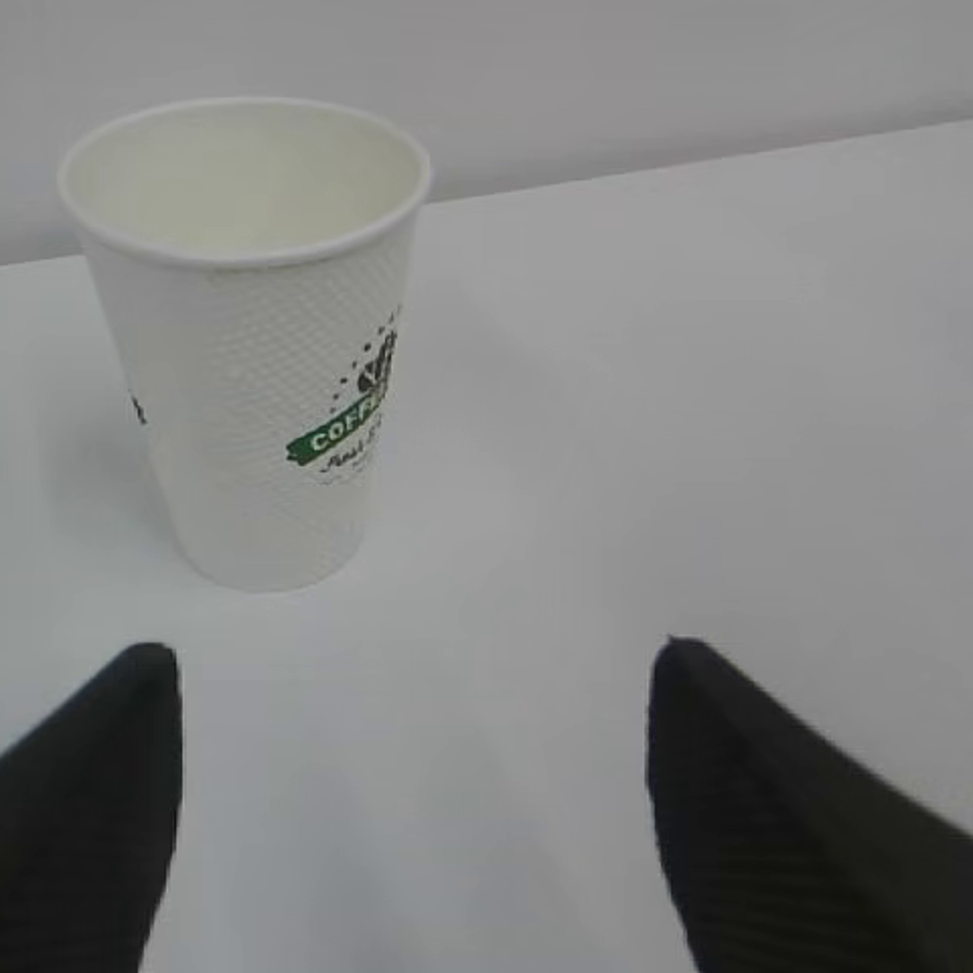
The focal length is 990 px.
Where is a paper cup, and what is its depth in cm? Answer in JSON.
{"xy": [256, 345], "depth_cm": 21.9}
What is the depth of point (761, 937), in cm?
8.6
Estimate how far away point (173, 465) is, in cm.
25.9
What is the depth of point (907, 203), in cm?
50.2
